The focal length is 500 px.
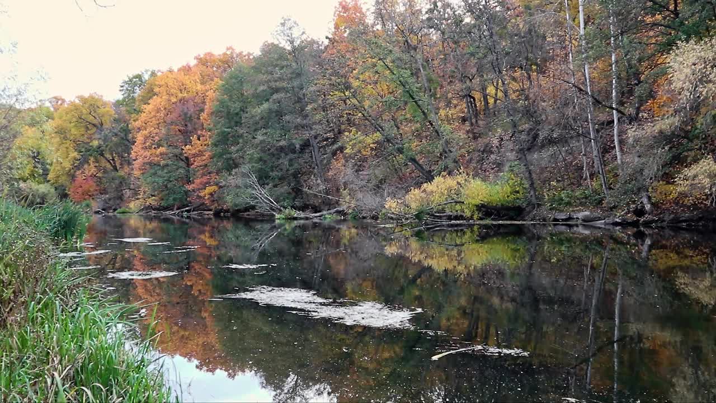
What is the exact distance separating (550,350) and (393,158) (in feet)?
70.8

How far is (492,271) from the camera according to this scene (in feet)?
32.8

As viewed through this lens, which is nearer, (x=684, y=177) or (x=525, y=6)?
(x=684, y=177)

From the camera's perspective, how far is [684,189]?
12.8m

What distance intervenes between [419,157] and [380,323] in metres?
20.4

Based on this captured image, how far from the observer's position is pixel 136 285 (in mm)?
9062

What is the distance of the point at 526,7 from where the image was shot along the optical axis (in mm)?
25625

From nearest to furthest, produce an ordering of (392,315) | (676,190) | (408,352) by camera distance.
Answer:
1. (408,352)
2. (392,315)
3. (676,190)

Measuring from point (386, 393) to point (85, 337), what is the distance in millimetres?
2447

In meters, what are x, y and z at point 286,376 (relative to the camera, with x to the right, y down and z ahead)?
(-0.69, 1.68, 4.79)

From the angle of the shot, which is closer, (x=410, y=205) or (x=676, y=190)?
(x=676, y=190)

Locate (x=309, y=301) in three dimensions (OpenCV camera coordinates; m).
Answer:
(-0.76, 1.58, 7.88)

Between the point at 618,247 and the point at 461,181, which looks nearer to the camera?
the point at 618,247

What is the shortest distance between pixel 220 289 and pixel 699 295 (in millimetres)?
7710

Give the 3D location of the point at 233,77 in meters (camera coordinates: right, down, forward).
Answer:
(-8.27, -8.23, 33.25)

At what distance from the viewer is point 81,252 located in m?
12.8

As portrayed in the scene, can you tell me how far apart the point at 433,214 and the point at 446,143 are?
15.6 feet

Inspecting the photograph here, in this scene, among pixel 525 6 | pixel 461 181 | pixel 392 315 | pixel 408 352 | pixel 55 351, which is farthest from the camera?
pixel 525 6

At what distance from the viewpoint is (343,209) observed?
27609 mm

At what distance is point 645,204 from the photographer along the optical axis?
16672 millimetres

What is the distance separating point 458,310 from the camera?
7.04m

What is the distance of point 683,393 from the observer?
4.11m

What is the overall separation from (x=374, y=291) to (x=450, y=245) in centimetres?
625
